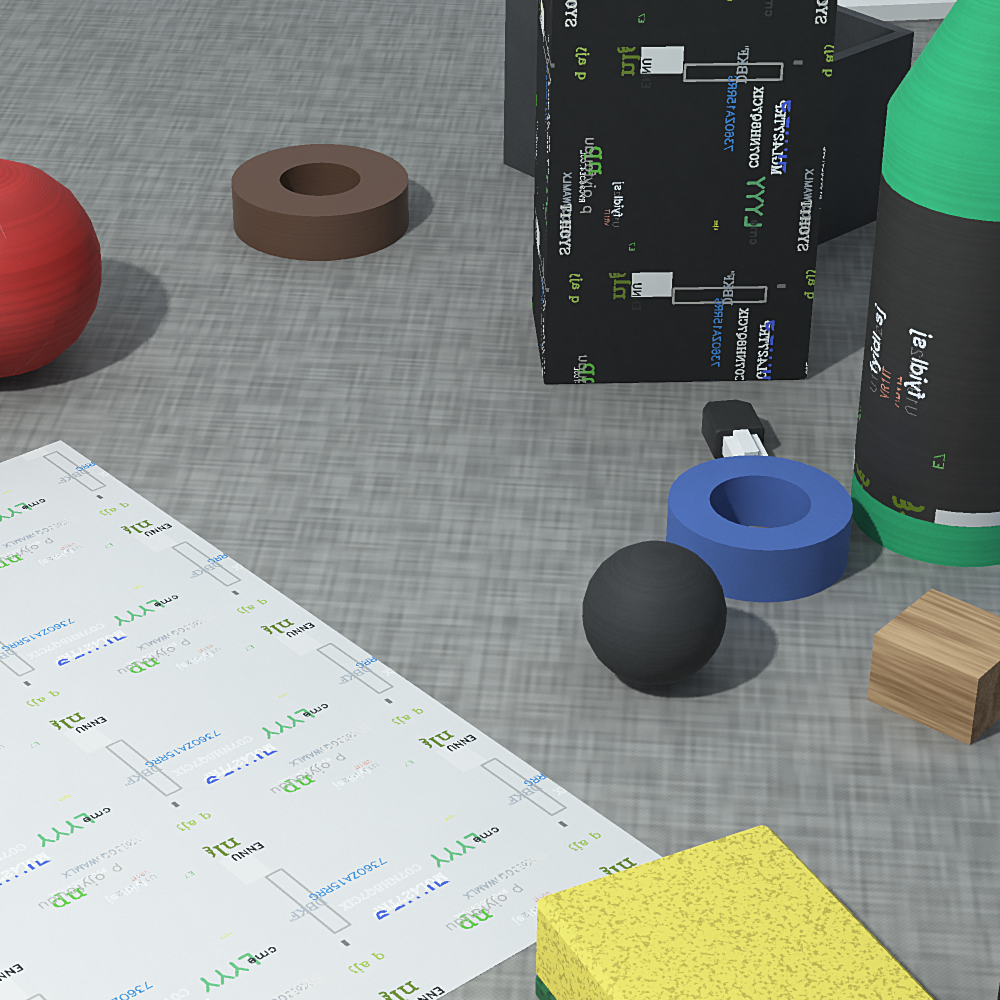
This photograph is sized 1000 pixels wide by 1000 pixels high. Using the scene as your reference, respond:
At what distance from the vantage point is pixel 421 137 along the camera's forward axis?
110.5 centimetres

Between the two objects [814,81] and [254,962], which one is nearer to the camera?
[254,962]

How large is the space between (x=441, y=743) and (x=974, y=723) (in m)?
0.151

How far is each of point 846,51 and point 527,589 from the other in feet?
0.980

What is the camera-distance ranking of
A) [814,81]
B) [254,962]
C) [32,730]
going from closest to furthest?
[254,962], [32,730], [814,81]

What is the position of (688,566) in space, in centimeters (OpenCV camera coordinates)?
(5.4, 1.9, 74.1)

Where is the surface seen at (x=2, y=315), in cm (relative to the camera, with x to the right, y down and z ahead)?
(-16.9, -6.3, 87.5)

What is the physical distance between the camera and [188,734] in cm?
73.5

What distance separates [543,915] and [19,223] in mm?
360

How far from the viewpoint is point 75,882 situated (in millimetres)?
679

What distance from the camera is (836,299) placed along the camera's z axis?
977 millimetres

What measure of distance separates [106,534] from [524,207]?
288mm

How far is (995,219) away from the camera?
0.754 meters

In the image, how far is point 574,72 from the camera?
33.68 inches

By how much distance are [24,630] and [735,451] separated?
0.795 ft

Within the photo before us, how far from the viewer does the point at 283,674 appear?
76.1 cm

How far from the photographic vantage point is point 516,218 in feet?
3.399

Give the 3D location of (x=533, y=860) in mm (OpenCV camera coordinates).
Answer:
(9, 96, 689)

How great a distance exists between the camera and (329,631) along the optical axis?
2.562 feet

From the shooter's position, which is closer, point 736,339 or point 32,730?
point 32,730

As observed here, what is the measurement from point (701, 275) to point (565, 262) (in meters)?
0.048

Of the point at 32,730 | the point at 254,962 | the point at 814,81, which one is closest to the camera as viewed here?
the point at 254,962

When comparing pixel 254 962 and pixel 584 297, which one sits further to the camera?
pixel 584 297
